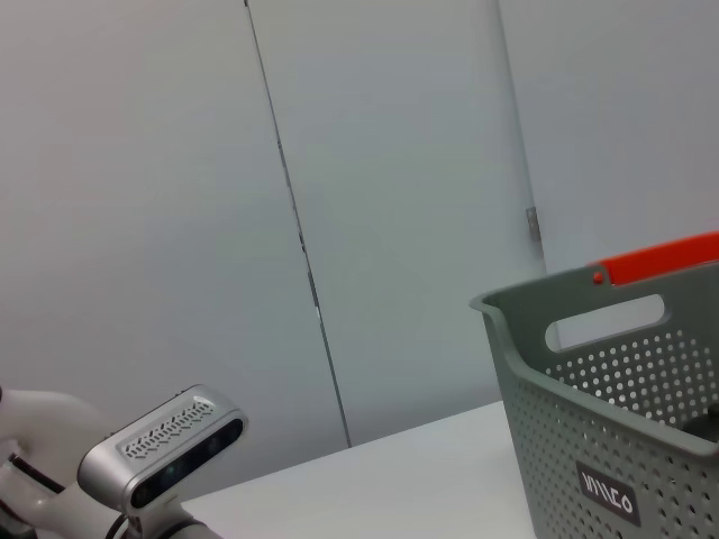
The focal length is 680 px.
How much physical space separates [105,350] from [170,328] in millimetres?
82

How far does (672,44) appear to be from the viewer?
2.026 feet

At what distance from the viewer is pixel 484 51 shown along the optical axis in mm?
853

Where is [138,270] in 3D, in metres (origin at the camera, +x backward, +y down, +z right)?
(-0.835, -0.002, -0.278)

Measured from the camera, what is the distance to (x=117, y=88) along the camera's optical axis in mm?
807

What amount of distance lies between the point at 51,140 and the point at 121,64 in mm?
122

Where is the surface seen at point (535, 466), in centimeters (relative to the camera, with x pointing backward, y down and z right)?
(-47.8, 13.6, 11.8)

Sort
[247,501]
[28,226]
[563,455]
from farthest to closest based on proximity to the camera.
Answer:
[28,226], [247,501], [563,455]

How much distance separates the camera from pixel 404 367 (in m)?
0.89

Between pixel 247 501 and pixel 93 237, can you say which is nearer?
pixel 247 501

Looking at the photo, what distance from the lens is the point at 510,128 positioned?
0.87m

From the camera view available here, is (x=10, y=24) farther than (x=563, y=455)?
Yes

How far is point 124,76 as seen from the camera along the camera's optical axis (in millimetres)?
806

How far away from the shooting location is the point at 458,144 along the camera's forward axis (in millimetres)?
865

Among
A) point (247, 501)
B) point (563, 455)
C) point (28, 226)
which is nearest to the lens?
point (563, 455)

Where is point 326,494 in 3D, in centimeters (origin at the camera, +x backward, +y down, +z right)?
(-70.2, 22.9, -4.1)

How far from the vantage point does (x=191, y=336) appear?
852mm

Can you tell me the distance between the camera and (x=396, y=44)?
84.1 centimetres

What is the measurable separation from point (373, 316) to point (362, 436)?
16.1 centimetres

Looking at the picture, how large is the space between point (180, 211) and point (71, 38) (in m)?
0.23

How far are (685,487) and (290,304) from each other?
60.5cm

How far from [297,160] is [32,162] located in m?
0.31

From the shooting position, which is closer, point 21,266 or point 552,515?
point 552,515
